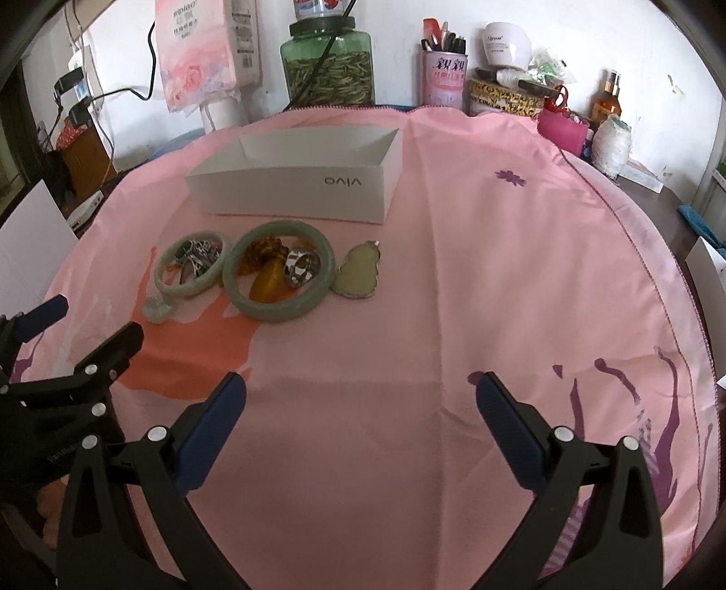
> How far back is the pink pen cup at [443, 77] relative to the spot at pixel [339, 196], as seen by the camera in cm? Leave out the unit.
7.6
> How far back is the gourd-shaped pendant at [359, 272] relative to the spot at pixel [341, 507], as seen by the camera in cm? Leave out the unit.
7.7
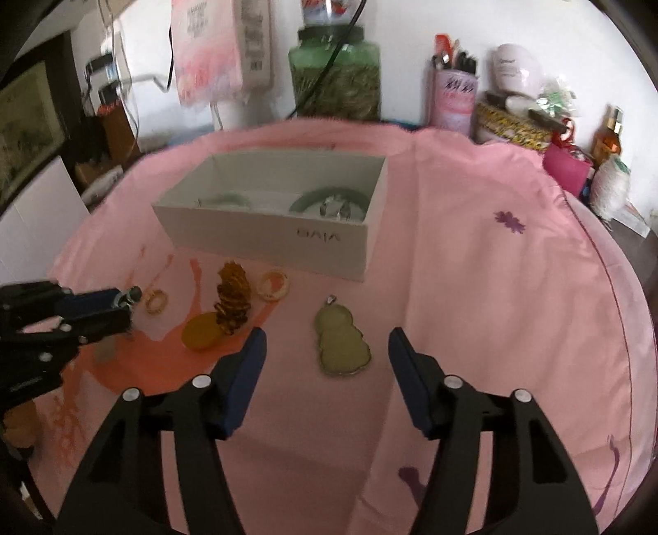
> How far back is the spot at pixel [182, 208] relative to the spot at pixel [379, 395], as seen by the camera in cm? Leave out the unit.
5.1
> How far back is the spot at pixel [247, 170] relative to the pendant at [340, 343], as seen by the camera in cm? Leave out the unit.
10.2
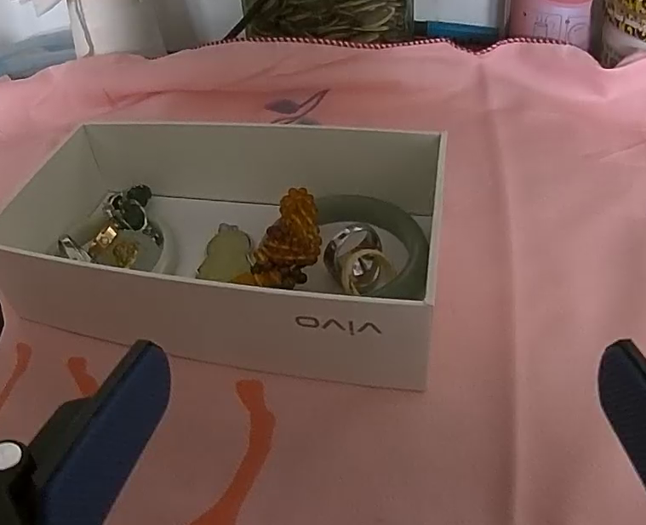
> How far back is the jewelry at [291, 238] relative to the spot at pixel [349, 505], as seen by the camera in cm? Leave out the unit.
5.2
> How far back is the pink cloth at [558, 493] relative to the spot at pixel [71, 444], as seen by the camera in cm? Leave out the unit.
6.9
